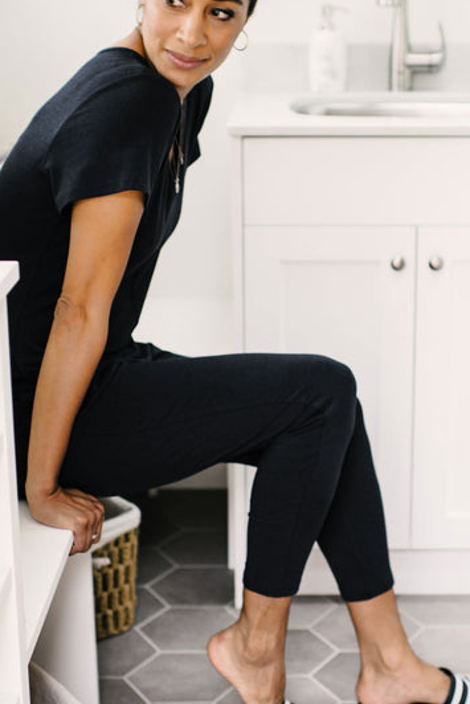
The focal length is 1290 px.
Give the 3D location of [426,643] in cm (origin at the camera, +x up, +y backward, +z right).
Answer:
(-57, -252, 38)

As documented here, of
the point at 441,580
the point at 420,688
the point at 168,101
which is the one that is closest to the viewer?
the point at 168,101

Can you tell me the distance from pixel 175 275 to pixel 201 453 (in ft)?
3.53

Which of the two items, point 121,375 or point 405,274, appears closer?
point 121,375

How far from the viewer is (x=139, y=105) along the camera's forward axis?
1789 millimetres

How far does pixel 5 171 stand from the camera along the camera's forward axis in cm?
186

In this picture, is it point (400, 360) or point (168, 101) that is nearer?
point (168, 101)

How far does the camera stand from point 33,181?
1.82m

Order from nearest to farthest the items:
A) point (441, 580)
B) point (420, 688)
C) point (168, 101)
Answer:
1. point (168, 101)
2. point (420, 688)
3. point (441, 580)

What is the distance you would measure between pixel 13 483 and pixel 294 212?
3.88 ft

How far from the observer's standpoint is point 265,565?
2138 mm

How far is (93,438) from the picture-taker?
1989mm

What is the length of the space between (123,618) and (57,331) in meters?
0.94

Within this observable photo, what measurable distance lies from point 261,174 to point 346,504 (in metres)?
0.67

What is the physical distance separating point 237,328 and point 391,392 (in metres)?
0.33

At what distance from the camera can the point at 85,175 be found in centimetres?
174

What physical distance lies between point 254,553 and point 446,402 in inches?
24.7

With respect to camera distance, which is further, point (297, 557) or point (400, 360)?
point (400, 360)

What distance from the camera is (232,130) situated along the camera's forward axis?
2.41m

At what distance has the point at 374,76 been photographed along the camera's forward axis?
9.73 ft

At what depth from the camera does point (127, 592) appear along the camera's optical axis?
256 cm

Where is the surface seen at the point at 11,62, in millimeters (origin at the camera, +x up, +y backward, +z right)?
(661, -2962, -510)

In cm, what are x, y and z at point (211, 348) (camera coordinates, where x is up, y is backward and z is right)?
(1, -262, -5)
